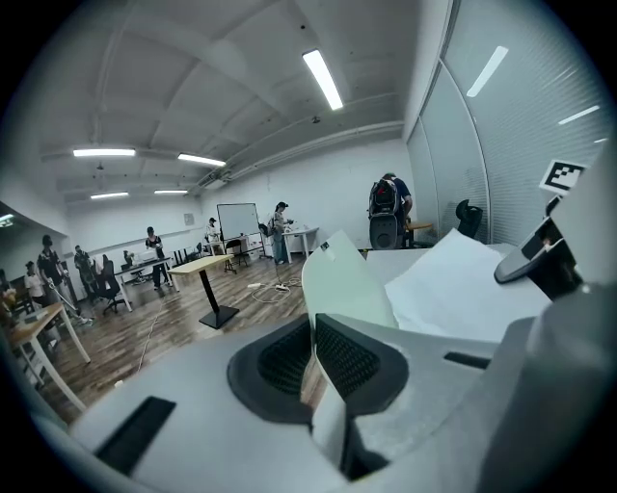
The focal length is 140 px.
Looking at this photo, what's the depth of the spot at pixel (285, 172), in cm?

Close to 385.0 centimetres.

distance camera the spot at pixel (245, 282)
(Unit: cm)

260.8 centimetres from the camera.

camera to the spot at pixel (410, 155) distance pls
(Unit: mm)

2402 millimetres.

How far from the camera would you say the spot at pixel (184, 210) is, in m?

4.861 metres from the camera.

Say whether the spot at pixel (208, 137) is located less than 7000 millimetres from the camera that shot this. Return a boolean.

true

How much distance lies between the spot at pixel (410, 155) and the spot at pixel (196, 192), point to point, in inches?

I get 291.5 inches.

